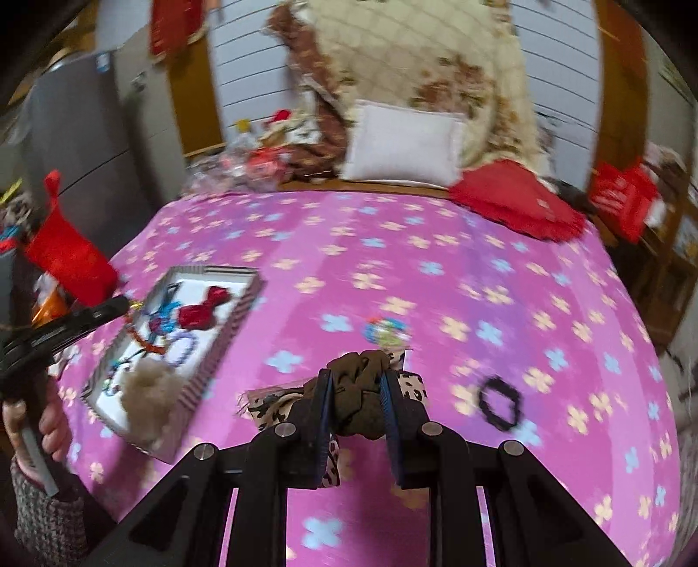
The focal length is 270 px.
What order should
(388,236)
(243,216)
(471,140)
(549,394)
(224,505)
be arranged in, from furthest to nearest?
1. (471,140)
2. (243,216)
3. (388,236)
4. (549,394)
5. (224,505)

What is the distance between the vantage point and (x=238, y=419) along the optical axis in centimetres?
27.8

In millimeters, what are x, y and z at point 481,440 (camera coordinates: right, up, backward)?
(142, -142, -242)

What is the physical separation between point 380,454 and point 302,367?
14.3 centimetres

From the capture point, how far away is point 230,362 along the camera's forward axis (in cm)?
33.6

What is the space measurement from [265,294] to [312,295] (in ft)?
0.264

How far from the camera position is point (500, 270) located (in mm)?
435

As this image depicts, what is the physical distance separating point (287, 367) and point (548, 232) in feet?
2.063

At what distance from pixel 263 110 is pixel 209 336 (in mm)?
1131

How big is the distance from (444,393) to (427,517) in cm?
14.3

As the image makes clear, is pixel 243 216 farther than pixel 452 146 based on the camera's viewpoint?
No

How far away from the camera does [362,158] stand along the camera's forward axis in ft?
2.734

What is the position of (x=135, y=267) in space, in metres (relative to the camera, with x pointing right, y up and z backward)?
(-0.585, 0.115, -0.550)

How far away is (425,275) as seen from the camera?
1.424 feet

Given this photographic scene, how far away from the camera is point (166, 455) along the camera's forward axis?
0.222 metres

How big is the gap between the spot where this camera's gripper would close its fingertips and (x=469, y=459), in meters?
0.079

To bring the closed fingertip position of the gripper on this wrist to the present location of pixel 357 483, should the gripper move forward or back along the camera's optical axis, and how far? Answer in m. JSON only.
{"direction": "forward", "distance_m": 0.096}

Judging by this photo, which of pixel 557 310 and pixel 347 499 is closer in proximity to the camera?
pixel 347 499

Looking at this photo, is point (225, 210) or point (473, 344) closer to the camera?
point (473, 344)

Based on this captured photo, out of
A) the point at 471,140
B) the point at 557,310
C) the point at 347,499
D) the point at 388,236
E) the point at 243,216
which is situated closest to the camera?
the point at 347,499

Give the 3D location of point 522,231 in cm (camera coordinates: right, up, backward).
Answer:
(40.6, 18.3, -52.1)

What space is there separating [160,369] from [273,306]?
200 millimetres

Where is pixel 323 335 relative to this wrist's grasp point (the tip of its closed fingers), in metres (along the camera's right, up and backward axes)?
(-0.038, 0.002, -0.232)

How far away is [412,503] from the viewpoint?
205 millimetres

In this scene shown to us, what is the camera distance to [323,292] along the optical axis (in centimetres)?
42.0

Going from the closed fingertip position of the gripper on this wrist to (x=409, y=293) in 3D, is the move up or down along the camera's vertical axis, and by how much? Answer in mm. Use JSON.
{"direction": "up", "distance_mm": 61}

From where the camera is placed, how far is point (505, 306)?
0.373 meters
